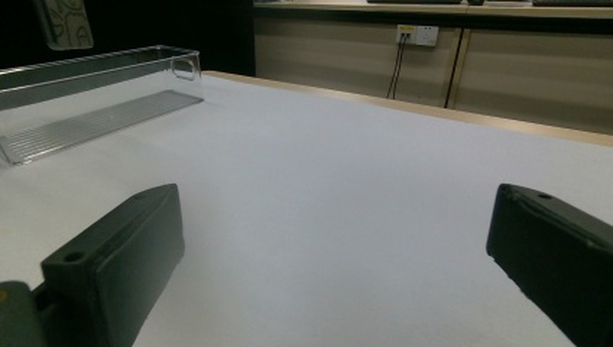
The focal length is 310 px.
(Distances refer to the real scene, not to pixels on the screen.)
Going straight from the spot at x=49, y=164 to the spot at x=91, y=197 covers 3.9 in.
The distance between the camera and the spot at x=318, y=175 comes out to 11.8 in.
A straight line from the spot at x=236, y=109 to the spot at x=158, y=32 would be 33.5 in long.
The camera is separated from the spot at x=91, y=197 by 10.7 in.
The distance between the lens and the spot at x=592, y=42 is 46.1 in.
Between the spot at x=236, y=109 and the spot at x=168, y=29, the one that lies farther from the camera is the spot at x=168, y=29.
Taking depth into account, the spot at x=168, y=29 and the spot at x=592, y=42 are 61.7 in apart.
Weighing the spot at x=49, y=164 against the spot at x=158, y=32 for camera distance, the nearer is the spot at x=49, y=164.
